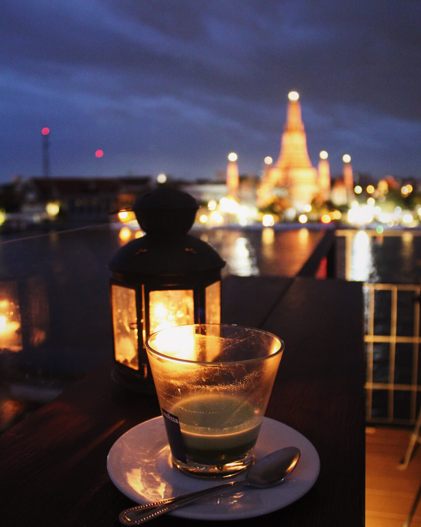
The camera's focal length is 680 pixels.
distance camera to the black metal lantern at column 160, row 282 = 71.0 centimeters
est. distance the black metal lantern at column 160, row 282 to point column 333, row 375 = 20.8 centimeters
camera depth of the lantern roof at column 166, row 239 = 71.4 centimeters
